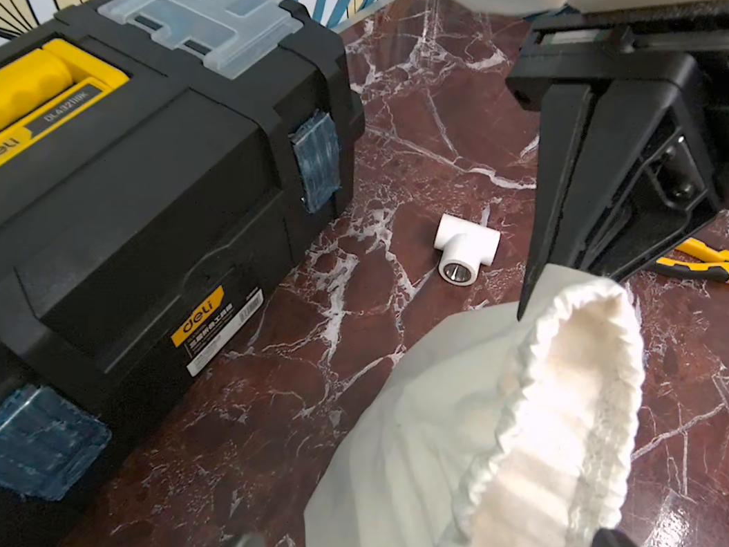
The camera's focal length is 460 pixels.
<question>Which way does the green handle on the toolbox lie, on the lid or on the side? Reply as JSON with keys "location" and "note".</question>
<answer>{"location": "lid", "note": "the handle is yellow, not green"}</answer>
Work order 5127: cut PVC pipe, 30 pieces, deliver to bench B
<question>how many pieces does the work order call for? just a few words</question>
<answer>30 pieces</answer>
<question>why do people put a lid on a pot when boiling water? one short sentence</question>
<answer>It traps heat so the water boils faster.</answer>
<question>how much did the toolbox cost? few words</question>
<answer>Can't tell from the photo.</answer>
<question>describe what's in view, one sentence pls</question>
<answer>A black gripper is at a cream-coloured cloth item with a gathered edge on a dark red marbled surface, with a black and yellow deli toolbox and a white T-shaped pipe piece nearby.</answer>
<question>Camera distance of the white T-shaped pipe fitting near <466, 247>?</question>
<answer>44.0 centimeters</answer>
